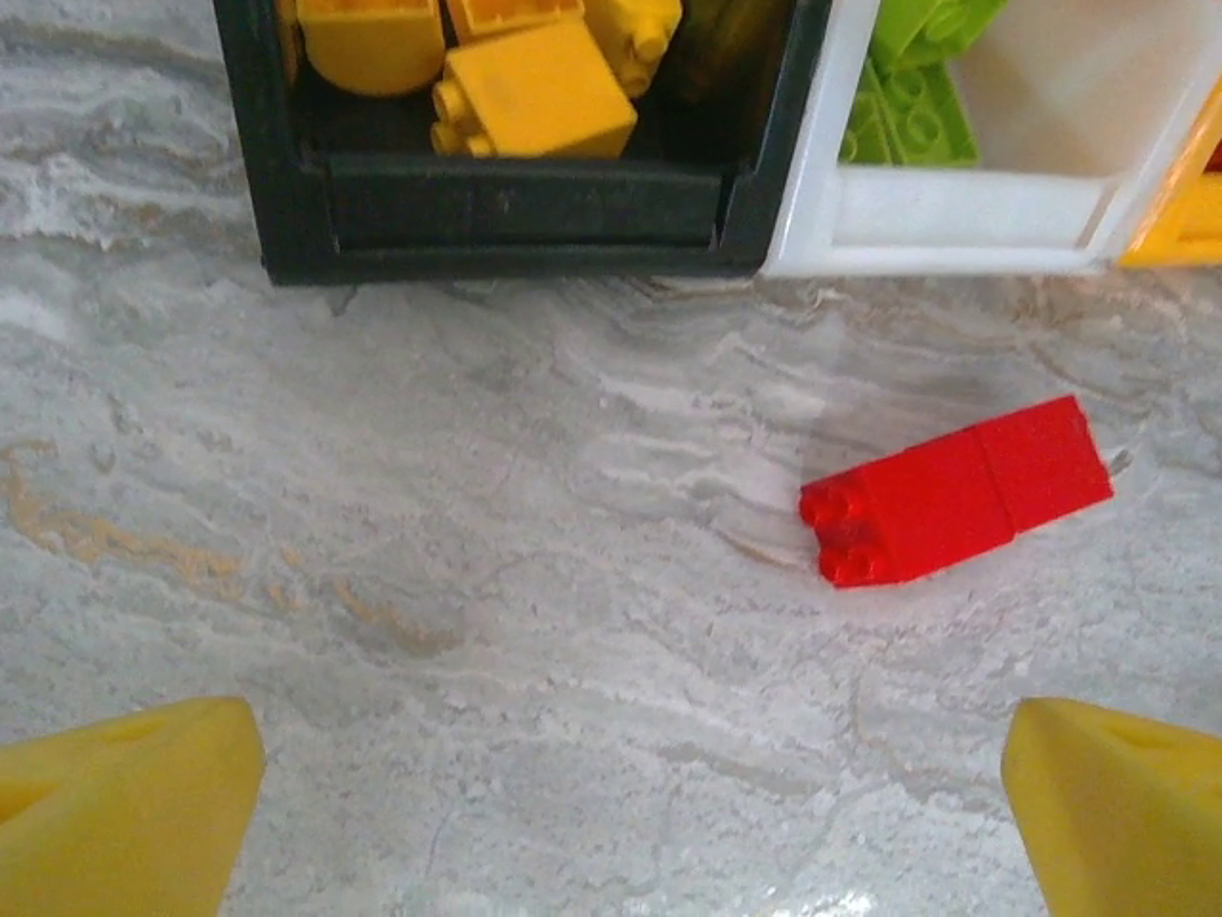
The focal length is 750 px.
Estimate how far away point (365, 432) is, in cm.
18.8
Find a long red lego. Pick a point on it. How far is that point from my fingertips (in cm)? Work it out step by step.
Where the fingertips would meet: at (630, 741), depth: about 9.3 cm
Long red lego: at (957, 493), depth: about 19.6 cm
Ahead = object depth - fingertip depth = 19.6 - 9.3 = 10.3 cm
Right of the fingertips: about 8.7 cm
Down from the fingertips: about -2.6 cm
Straight-line distance = sqrt(ahead^2 + right^2 + down^2) = sqrt(10.3^2 + 8.7^2 + (-2.6)^2) = 13.7 cm
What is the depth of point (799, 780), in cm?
20.0
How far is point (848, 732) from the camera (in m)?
0.207
